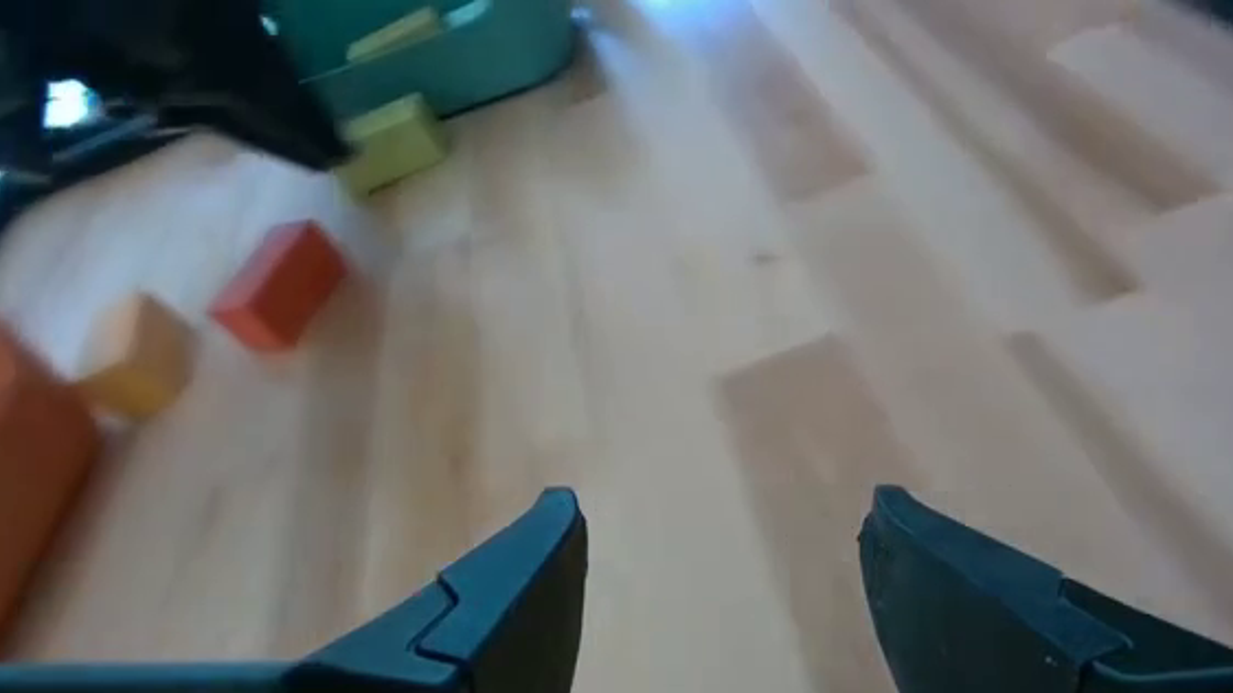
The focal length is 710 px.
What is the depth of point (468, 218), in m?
0.365
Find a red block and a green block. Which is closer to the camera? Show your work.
Red block: pixel (281, 286), depth ≈ 33.7 cm
Green block: pixel (396, 143), depth ≈ 39.8 cm
Depths: 33.7 < 39.8
Answer: red block
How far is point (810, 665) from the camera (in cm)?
18.1
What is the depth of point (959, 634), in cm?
7.7
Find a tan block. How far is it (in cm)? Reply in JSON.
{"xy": [137, 358], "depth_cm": 33.1}
